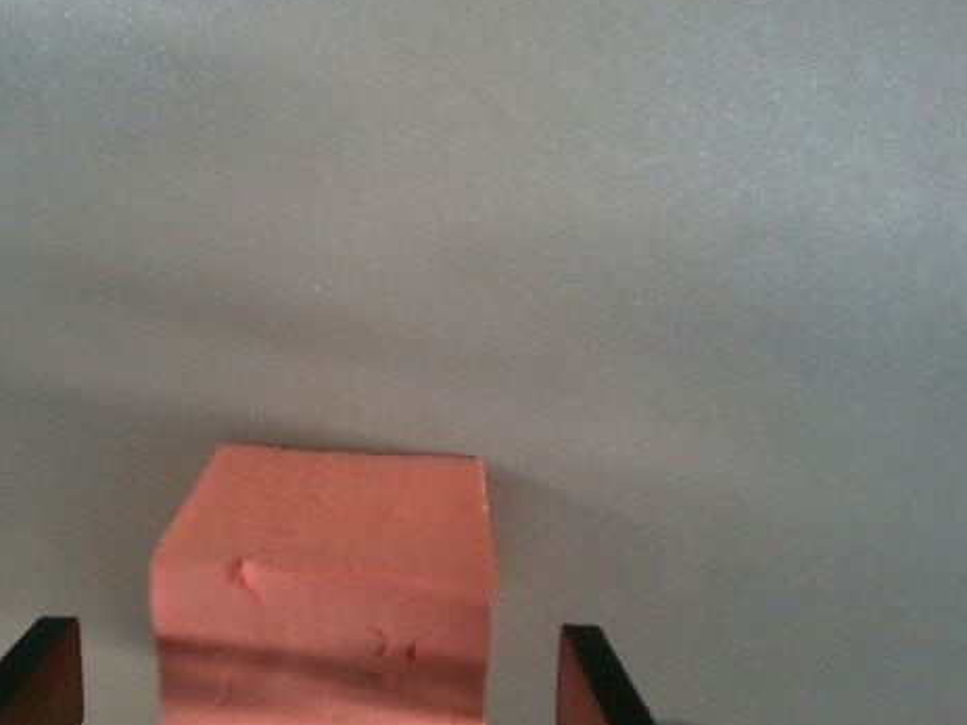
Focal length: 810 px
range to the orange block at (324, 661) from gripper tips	3 centimetres
